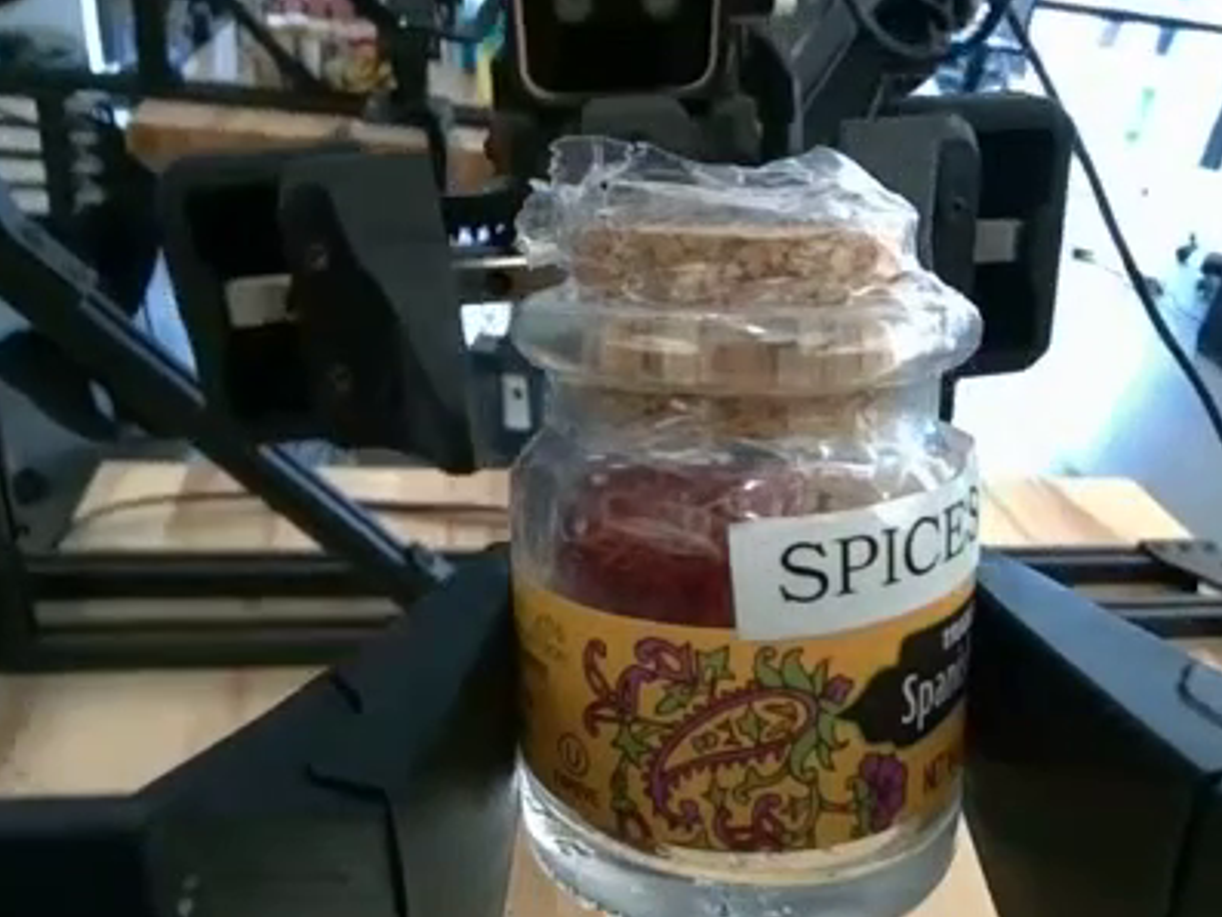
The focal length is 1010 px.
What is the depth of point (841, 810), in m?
0.079
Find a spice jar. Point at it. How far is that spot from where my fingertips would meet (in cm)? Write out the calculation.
Where the fingertips would meet: at (747, 598), depth ≈ 10.9 cm
Spice jar: at (749, 472), depth ≈ 7.4 cm
Forward = object depth − fingertip depth = 7.4 − 10.9 = -3.5 cm
Right of the fingertips ≈ -0.3 cm
Down from the fingertips ≈ -1.5 cm
Distance = √(forward² + right² + down²) = √((-3.5)² + (-0.3)² + (-1.5)²) = 3.8 cm
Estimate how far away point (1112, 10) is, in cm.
395.2
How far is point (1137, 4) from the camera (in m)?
3.969
